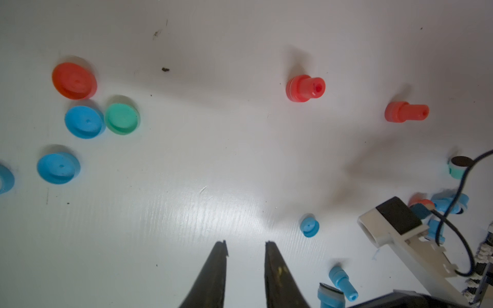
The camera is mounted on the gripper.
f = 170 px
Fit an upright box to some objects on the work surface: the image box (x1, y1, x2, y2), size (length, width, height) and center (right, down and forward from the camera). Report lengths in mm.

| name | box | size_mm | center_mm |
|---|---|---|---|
| red plastic nozzle | [286, 75, 326, 102] | [23, 21, 38] | [58, -63, 176] |

